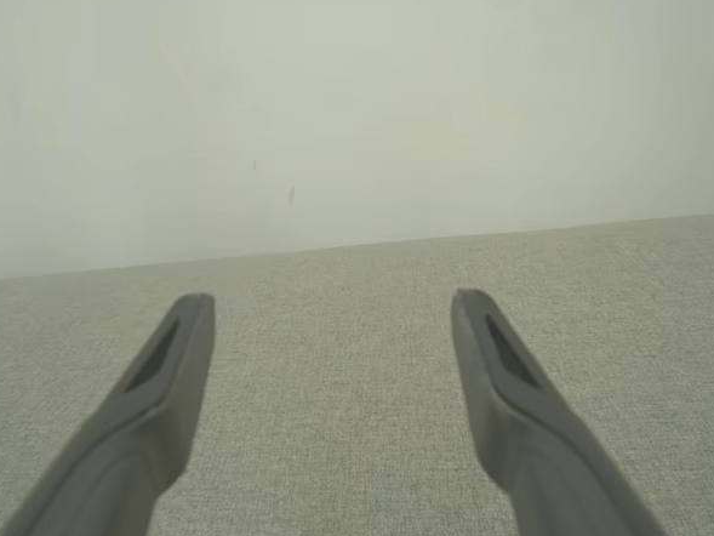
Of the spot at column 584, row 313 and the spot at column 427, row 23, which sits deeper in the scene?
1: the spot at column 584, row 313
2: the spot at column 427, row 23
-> 2
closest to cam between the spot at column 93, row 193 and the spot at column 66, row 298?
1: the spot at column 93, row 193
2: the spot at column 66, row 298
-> 2
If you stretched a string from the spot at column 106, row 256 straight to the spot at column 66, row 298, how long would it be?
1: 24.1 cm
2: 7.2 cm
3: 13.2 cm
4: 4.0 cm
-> 1
